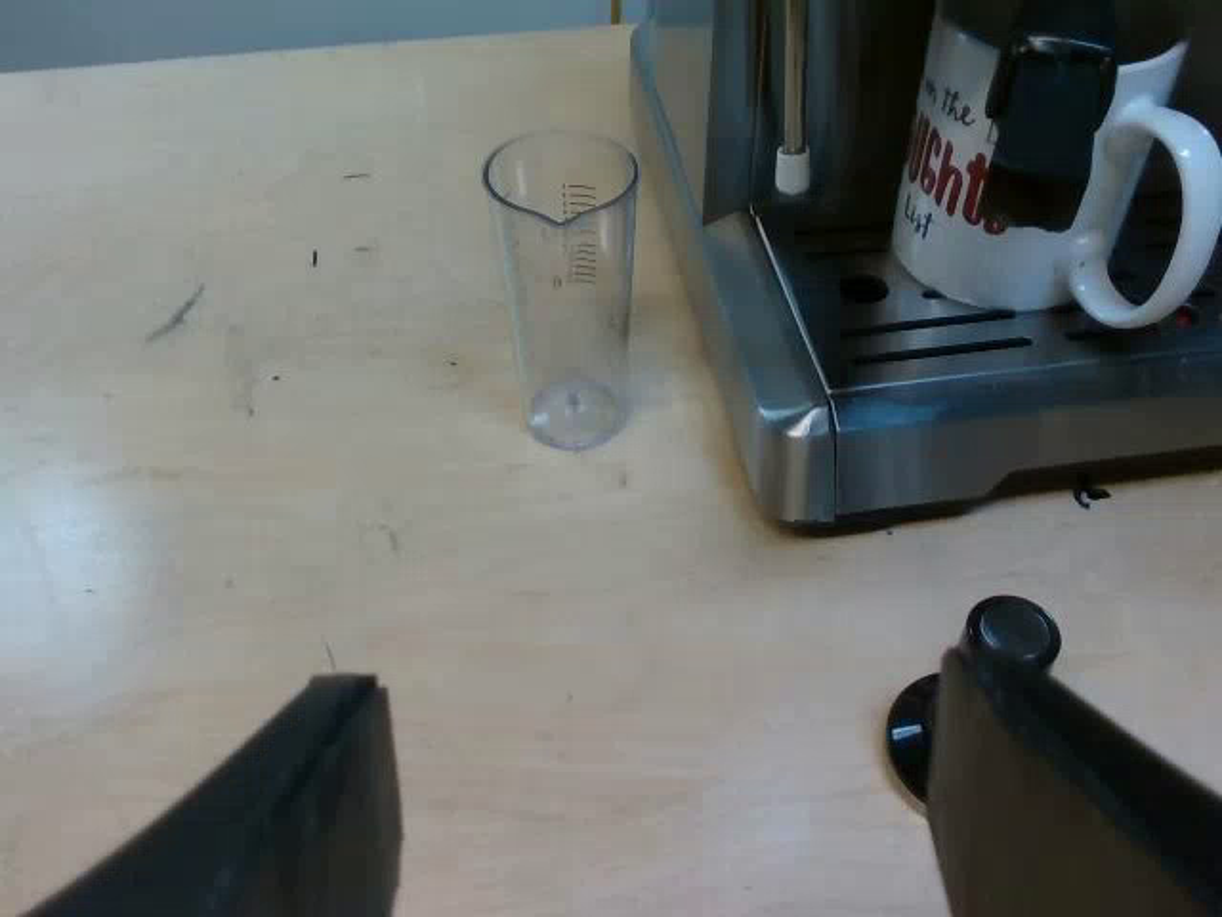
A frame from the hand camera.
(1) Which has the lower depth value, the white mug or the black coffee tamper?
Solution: black coffee tamper
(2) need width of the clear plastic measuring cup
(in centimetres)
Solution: 4.3
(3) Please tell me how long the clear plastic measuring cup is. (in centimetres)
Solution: 11.6
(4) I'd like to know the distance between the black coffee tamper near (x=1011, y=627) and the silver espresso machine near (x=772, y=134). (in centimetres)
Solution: 21.9
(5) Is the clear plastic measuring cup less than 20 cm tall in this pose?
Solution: yep
